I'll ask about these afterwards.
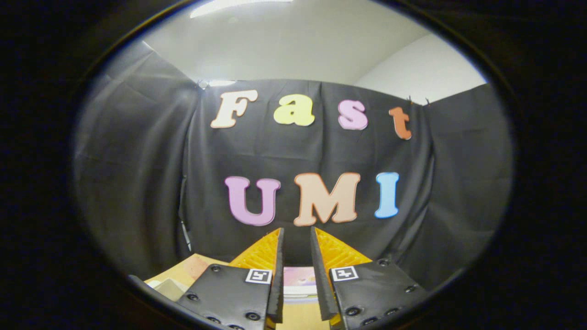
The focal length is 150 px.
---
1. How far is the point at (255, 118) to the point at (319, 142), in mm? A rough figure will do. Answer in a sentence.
A string stretched from the point at (255, 118) to the point at (319, 142) would measure 440 mm.
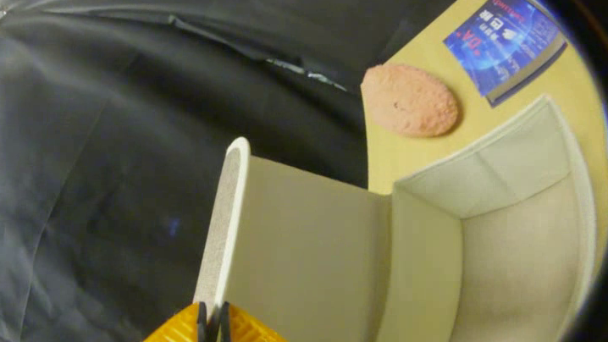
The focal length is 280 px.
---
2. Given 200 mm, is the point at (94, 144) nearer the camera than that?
Nope.
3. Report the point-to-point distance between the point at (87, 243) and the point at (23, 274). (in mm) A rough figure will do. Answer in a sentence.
As the crow flies, the point at (87, 243) to the point at (23, 274) is 198 mm.
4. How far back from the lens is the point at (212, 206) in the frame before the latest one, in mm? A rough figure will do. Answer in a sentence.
The distance from the camera to the point at (212, 206) in the frame before the latest one is 788 mm.
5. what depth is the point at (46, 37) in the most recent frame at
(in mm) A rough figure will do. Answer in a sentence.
The point at (46, 37) in the most recent frame is at a depth of 476 mm.
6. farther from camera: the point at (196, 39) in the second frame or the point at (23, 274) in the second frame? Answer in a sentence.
Ranking the point at (196, 39) in the second frame and the point at (23, 274) in the second frame by depth, the farther comes out as the point at (196, 39) in the second frame.
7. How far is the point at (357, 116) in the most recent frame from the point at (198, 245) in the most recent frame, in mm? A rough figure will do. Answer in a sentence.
In the real scene, the point at (357, 116) in the most recent frame and the point at (198, 245) in the most recent frame are separated by 593 mm, point to point.
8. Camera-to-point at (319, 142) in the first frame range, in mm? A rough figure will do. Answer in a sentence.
The point at (319, 142) in the first frame lies at roughly 845 mm from the camera.
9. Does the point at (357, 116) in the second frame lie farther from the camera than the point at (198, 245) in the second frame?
Yep.
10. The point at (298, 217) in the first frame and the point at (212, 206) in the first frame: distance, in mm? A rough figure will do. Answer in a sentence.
The distance from the point at (298, 217) in the first frame to the point at (212, 206) in the first frame is 520 mm.
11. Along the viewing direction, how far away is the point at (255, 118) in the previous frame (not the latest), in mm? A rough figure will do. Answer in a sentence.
The scene depth at the point at (255, 118) in the previous frame (not the latest) is 876 mm.
